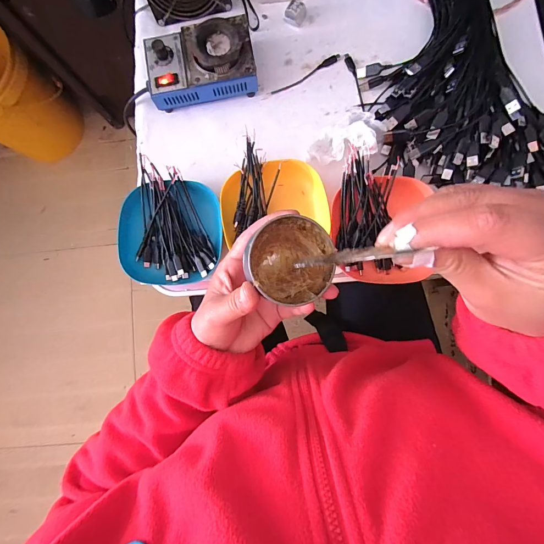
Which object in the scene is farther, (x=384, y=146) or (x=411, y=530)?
(x=384, y=146)

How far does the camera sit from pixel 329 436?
0.223m

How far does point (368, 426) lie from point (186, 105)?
0.469 metres

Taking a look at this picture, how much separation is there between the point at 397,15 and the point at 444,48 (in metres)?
0.112

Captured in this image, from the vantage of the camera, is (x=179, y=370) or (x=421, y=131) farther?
(x=421, y=131)

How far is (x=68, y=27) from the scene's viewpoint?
0.668 meters

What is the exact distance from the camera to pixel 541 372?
0.191 m

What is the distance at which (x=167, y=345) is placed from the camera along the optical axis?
0.279 metres

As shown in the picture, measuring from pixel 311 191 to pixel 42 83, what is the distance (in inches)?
35.18

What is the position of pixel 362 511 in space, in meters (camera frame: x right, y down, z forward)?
(0.051, 0.135, 0.177)

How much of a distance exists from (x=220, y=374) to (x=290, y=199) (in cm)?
26.3

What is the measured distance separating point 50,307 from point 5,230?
310mm

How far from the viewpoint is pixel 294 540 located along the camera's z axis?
0.561ft

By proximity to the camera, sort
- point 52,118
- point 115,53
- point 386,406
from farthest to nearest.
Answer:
1. point 52,118
2. point 115,53
3. point 386,406

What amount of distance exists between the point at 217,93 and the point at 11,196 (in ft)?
3.227

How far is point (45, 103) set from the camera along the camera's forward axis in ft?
2.781

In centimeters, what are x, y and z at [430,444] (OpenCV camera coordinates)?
(10.6, 11.5, 21.1)

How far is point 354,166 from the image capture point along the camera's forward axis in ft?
1.294

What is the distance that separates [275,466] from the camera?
0.211 m

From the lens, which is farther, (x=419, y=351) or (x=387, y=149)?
(x=387, y=149)

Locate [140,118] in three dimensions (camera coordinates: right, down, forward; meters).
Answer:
(-0.199, -0.233, 0.461)

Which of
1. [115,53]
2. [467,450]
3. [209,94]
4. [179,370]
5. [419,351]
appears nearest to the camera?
[467,450]

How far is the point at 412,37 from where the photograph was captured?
1.461 ft
